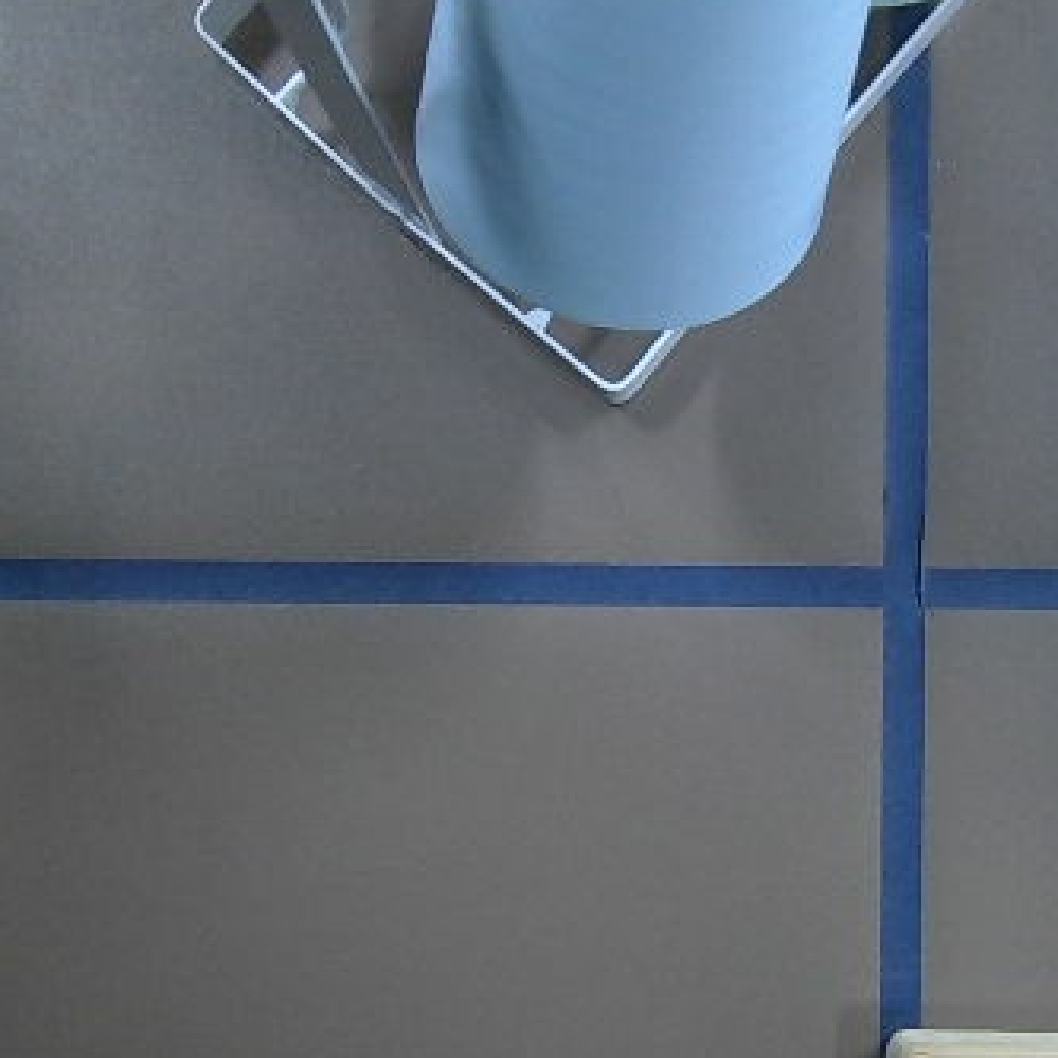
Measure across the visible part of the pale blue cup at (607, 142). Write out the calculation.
Real size ≈ 7.2 cm
Opposite edges: (417, 142), (837, 142)
Size in pixels = 837 - 417 = 420 px
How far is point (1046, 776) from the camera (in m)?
0.355
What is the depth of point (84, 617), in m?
0.355
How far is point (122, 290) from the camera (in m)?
0.355
